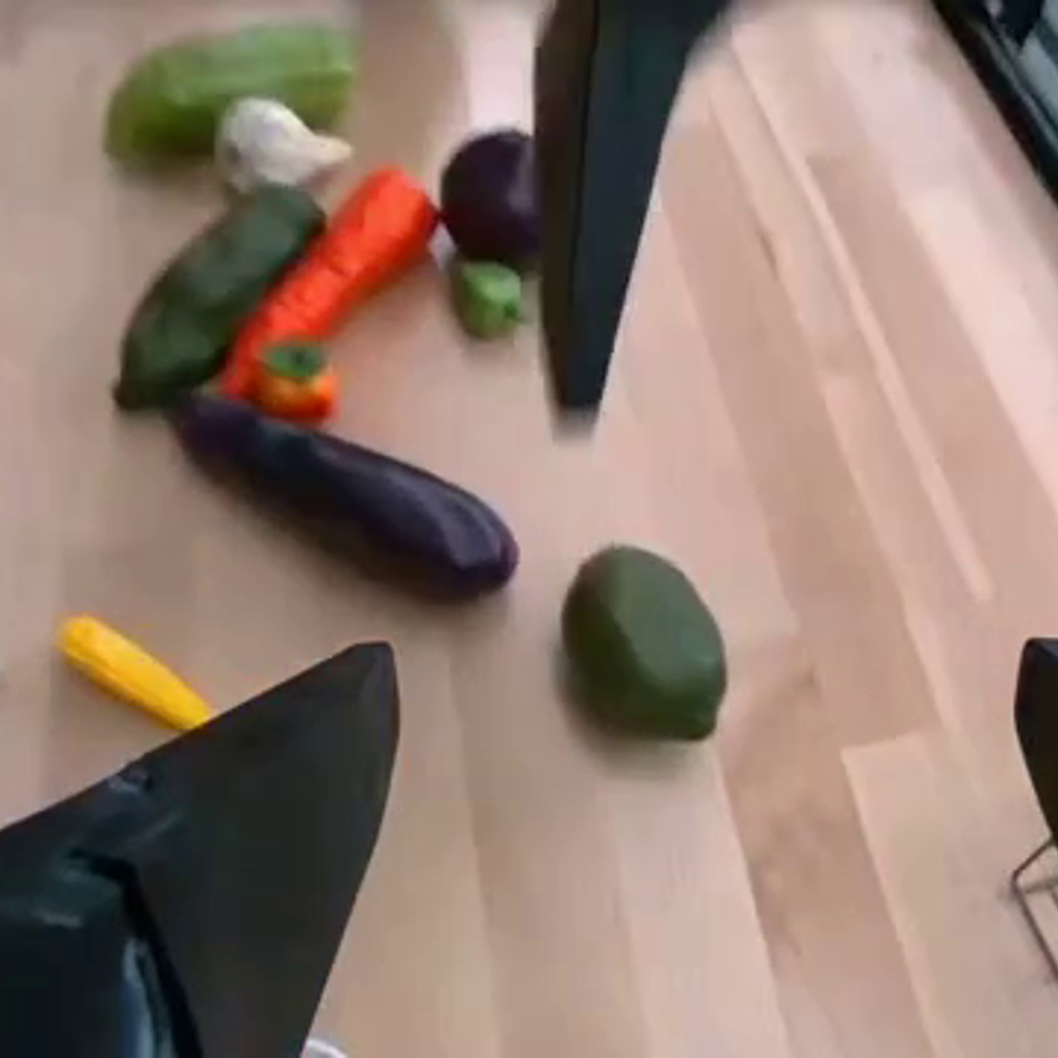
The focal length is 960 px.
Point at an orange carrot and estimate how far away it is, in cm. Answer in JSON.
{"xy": [327, 271], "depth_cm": 42.5}
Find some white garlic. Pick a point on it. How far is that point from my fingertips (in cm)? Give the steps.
Where the fingertips would meet: at (699, 693), depth: about 10.9 cm
White garlic: at (277, 136), depth: about 44.7 cm
Ahead = object depth - fingertip depth = 44.7 - 10.9 = 33.8 cm
Right of the fingertips: about -16.6 cm
Down from the fingertips: about -20.4 cm
Total distance = sqrt(ahead^2 + right^2 + down^2) = sqrt(33.8^2 + (-16.6)^2 + (-20.4)^2) = 42.8 cm
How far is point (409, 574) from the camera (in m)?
0.378
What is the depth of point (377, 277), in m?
0.442
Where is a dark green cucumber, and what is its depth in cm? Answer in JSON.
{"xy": [218, 292], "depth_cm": 41.0}
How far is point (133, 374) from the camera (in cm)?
39.6
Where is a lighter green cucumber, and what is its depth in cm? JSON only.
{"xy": [227, 86], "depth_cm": 46.2}
